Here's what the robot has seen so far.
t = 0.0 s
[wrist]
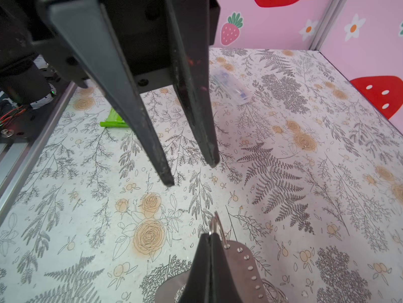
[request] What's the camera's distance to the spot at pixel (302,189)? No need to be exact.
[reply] Roughly 11 inches.
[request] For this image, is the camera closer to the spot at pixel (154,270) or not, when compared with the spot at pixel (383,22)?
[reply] Yes.
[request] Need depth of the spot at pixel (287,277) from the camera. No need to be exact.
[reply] Roughly 8 inches.
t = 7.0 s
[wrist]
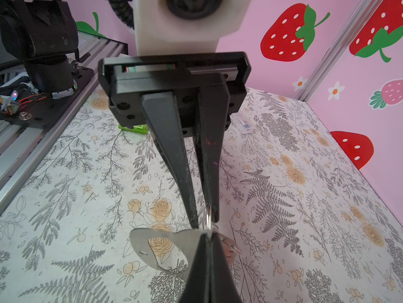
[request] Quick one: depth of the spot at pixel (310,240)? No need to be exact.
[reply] Roughly 11 inches.
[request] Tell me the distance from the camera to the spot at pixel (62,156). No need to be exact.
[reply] Roughly 11 inches.
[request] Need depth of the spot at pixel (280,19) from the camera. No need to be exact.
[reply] Roughly 21 inches.
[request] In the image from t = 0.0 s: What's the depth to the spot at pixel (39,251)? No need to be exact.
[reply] Roughly 8 inches.
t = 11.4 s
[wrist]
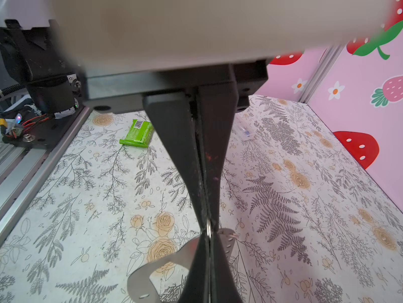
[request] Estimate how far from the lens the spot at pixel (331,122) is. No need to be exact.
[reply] Roughly 23 inches.
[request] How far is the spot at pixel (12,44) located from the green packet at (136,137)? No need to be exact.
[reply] Roughly 8 inches.
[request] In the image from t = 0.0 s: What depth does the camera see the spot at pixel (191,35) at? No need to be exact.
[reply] Roughly 3 inches.
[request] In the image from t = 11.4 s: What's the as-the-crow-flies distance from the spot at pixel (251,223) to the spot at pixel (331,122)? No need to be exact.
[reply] Roughly 21 inches.
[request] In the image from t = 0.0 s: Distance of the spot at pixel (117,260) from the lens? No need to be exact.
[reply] Roughly 8 inches.
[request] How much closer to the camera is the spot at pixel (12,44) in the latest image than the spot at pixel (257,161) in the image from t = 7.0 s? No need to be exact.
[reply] 5 inches.
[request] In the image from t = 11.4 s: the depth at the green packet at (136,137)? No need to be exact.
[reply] Roughly 14 inches.
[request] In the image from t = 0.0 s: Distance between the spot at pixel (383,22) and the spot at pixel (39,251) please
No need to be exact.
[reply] Roughly 31 inches.
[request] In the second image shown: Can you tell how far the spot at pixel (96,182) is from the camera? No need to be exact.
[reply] Roughly 10 inches.
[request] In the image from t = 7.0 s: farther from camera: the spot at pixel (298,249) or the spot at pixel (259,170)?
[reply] The spot at pixel (259,170).
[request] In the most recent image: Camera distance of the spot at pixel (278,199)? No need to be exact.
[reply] Roughly 13 inches.
